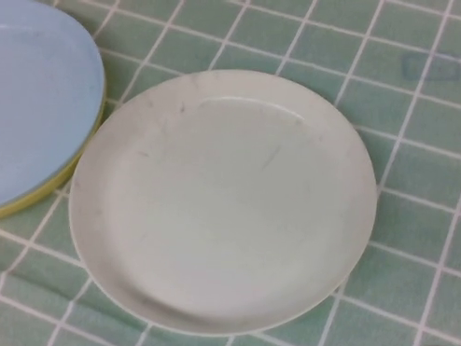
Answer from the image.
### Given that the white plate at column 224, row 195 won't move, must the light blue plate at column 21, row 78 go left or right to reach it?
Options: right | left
right

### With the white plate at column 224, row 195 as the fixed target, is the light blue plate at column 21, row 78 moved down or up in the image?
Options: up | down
down

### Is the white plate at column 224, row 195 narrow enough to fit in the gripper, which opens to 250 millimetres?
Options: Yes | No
Yes

